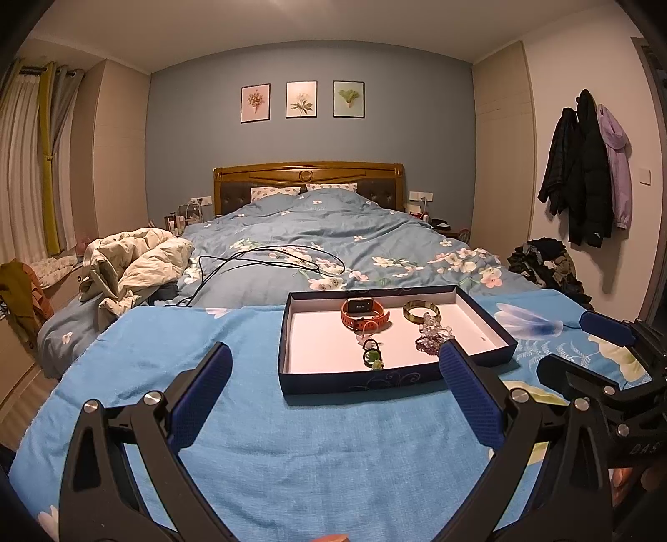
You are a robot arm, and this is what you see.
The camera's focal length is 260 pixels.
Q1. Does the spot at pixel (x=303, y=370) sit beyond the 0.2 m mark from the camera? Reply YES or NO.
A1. YES

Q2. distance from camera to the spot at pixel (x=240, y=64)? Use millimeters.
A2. Around 1839 mm.

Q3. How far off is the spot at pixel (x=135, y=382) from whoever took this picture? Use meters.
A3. Roughly 0.217 m from the viewpoint.

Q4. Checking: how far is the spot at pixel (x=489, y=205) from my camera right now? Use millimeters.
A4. Depth: 2162 mm.

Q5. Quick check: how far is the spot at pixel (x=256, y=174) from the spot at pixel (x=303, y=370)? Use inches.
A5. Looks like 89.3 in.

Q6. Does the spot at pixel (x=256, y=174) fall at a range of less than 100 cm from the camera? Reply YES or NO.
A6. NO

